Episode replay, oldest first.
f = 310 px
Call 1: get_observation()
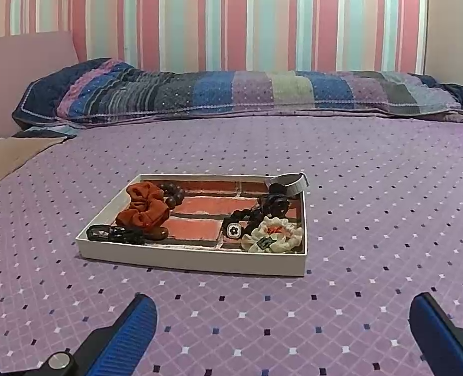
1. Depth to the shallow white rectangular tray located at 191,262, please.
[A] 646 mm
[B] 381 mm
B
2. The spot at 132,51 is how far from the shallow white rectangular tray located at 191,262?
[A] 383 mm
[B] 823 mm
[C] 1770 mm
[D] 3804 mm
C
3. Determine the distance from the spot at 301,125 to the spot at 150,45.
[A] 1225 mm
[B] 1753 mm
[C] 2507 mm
A
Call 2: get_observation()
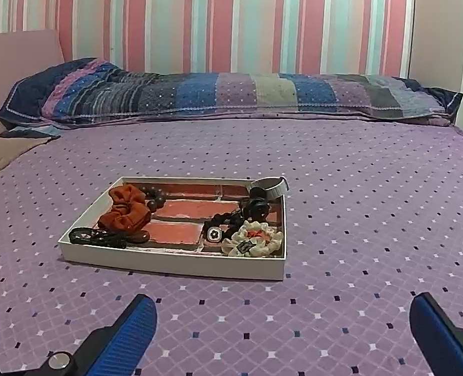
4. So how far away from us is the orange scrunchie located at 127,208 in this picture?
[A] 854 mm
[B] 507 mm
B
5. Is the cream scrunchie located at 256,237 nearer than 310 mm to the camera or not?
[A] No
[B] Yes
A
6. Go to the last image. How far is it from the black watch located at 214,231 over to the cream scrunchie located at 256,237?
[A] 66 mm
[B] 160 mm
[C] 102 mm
A
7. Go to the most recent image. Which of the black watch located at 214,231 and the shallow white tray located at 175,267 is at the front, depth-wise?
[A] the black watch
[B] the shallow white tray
B
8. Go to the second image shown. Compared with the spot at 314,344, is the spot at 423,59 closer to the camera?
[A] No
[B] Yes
A
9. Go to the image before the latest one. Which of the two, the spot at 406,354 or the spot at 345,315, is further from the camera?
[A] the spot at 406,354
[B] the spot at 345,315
B
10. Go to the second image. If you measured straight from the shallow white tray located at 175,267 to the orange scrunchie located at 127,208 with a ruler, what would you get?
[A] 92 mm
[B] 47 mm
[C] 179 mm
C
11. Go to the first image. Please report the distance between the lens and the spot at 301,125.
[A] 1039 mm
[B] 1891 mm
A
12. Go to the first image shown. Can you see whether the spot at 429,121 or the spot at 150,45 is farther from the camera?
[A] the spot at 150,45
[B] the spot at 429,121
A
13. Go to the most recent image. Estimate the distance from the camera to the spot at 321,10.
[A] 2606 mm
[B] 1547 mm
B
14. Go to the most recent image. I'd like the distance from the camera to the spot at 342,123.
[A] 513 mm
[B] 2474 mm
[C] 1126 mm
C
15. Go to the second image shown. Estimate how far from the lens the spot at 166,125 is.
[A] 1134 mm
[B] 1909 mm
A
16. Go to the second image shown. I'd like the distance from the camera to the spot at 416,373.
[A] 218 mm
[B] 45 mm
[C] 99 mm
A
